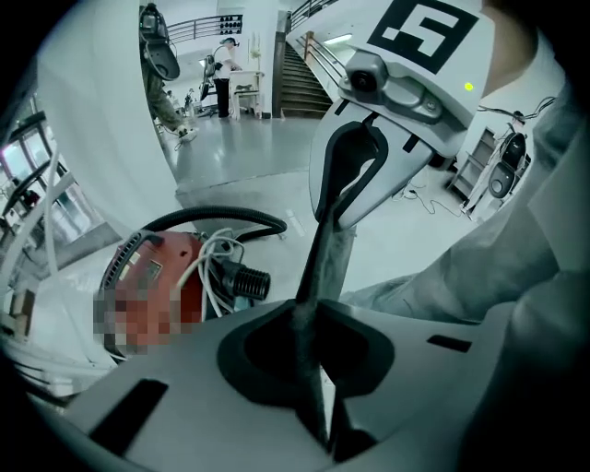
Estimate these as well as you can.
Prompt: What's the depth to pixel column 361, row 265?
Response: 69.5cm

Prompt: Could you estimate how far pixel column 204, row 159 is from the camera?
Response: 70.1cm

Prompt: How far away from the viewer does pixel column 194, row 286 sit?
Response: 16.8cm

